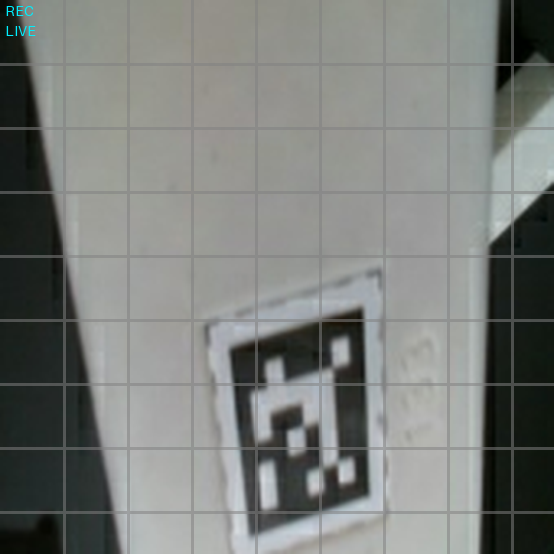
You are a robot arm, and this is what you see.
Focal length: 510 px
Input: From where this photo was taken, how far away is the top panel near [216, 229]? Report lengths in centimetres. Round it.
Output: 7 centimetres
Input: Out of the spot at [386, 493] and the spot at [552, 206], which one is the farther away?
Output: the spot at [552, 206]
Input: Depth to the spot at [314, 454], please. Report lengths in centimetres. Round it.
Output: 8 centimetres
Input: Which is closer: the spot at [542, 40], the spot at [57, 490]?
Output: the spot at [542, 40]
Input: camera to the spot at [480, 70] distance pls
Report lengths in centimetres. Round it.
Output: 7 centimetres
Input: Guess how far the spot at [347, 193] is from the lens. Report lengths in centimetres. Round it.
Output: 7 centimetres
